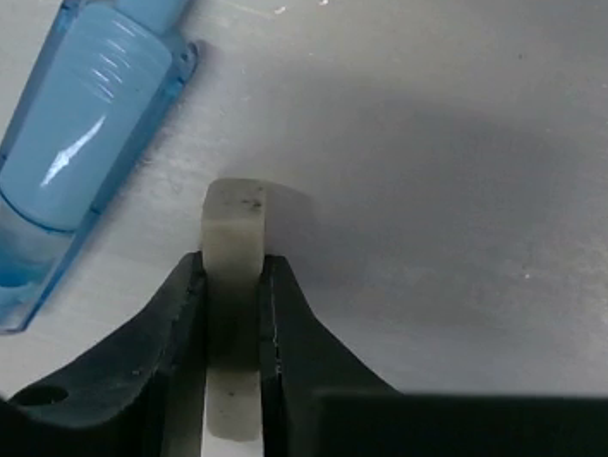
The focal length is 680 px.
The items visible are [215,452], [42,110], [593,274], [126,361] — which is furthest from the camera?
[215,452]

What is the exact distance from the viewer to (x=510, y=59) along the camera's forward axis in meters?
0.125

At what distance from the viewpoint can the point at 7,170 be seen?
0.427 feet

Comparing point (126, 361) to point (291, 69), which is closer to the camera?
point (126, 361)

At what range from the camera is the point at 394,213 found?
141 millimetres

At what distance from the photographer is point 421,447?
33 millimetres

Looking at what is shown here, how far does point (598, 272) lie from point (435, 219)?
3.6 cm

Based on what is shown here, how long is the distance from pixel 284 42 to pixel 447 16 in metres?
0.030

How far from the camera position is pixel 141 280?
15.3 cm

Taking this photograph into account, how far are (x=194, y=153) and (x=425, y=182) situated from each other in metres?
0.047

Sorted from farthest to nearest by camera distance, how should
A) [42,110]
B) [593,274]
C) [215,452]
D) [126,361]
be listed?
[215,452]
[593,274]
[42,110]
[126,361]

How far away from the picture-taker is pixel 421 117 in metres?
0.131

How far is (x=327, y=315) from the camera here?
0.504 feet

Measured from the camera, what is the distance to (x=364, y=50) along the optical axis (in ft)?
0.412

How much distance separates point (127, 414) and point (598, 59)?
0.104 metres

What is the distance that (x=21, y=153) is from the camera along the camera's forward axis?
12.8 cm

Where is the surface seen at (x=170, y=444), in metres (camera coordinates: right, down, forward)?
(-0.017, 0.027, 0.085)

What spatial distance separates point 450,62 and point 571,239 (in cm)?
4.5

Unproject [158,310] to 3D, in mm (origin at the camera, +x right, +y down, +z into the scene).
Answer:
(-23, 13, 108)

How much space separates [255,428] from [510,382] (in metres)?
0.059

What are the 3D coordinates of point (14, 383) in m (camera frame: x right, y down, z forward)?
(-0.074, 0.040, 0.171)

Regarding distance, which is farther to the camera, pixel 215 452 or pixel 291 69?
pixel 215 452

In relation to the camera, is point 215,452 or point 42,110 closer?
point 42,110
